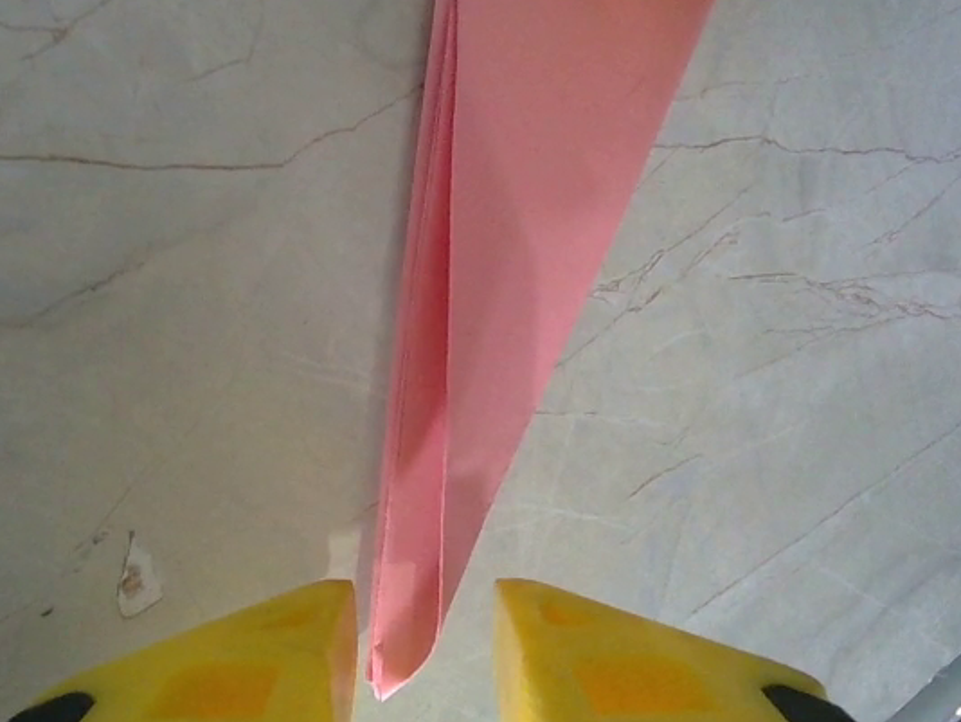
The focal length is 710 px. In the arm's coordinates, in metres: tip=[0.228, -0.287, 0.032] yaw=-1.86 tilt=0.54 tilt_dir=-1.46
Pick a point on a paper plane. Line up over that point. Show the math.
Paper plane: at (522, 240)
Going straight down, the gripper lands at: (376, 565)
Gap right in the image ≈ 0.023 m
Gap up in the image ≈ 0.046 m
Image right, in the arm's axes = (cos(yaw), sin(yaw)) = (cos(-1.86), sin(-1.86)) = (-0.285, -0.958)
Image up, in the arm's axes = (-sin(yaw), cos(yaw)) = (0.958, -0.285)
Move = gap right * image right + gap up * image up = 0.023 * (-0.285, -0.958) + 0.046 * (0.958, -0.285) = (0.038, -0.035) m
Target = tip + move = (0.228, -0.287) + (0.038, -0.035) = (0.266, -0.322) m
Length of the move = sqrt(0.038^2 + (-0.035)^2) = 0.052 m
Lined up to begin with (within 0.02 m)? 0.052 >= 0.02, so no
